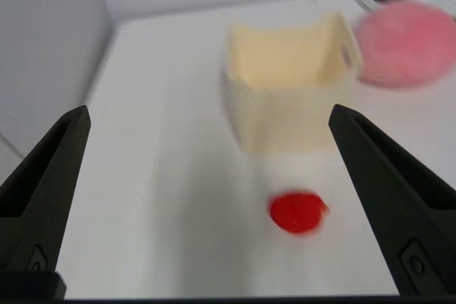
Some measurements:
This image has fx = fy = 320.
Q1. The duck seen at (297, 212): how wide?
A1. Looks like 4.8 cm.

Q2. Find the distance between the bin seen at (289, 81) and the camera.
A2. 38.5 cm, roughly.

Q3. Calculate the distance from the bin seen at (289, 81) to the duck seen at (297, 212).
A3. They're about 16.1 cm apart.

